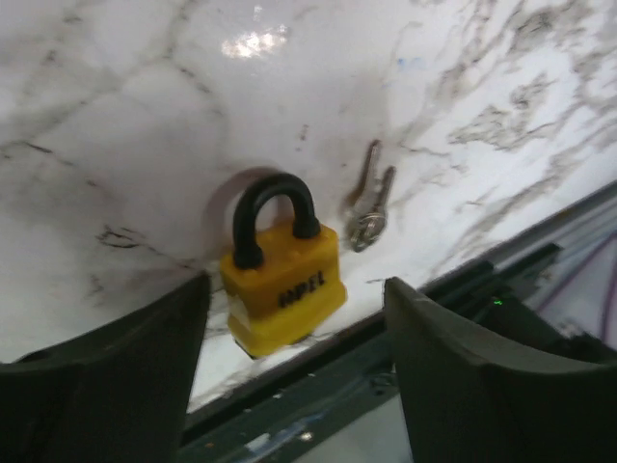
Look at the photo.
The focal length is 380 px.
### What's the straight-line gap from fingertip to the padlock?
0.018 m

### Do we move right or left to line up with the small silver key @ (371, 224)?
right

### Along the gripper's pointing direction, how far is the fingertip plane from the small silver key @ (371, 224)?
0.039 m

